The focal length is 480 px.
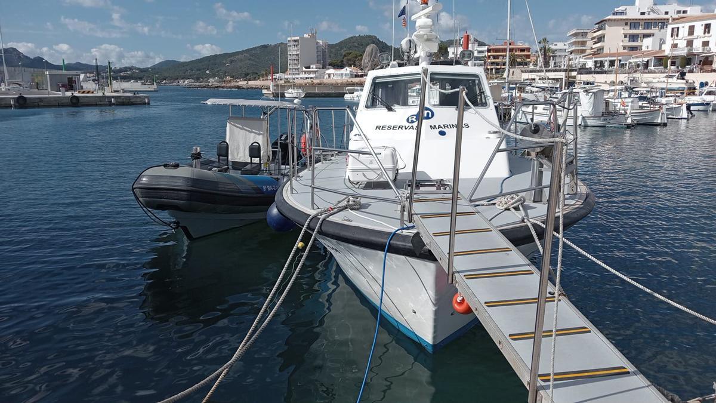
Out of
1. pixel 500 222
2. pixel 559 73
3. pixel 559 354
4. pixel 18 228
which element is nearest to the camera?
pixel 559 354

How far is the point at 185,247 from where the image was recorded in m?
10.1

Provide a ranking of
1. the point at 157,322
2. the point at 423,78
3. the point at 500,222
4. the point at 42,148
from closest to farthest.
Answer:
1. the point at 423,78
2. the point at 500,222
3. the point at 157,322
4. the point at 42,148

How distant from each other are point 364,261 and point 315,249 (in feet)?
14.0

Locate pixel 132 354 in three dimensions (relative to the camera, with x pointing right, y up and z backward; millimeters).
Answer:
(-2877, -1958, -6074)

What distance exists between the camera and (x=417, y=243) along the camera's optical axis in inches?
191

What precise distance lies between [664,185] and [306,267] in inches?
528

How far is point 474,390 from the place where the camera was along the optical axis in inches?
211

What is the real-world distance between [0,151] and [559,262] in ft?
86.4

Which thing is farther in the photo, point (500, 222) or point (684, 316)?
point (684, 316)

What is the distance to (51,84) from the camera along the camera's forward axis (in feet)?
231

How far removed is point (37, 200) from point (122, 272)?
6.52 m

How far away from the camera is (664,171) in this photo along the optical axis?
734 inches

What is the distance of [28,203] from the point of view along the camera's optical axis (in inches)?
502

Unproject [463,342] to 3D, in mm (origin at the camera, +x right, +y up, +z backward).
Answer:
(1353, -1809, -6109)

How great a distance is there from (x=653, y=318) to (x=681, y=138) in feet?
90.1

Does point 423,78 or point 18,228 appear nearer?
point 423,78

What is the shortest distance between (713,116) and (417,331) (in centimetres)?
4914

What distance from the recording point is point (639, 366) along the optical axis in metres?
5.86

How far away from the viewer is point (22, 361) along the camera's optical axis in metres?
5.83

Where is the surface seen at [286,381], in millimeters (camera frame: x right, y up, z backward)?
(-844, -2126, -5629)

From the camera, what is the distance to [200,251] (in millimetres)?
9883

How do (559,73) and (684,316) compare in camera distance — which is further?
(559,73)
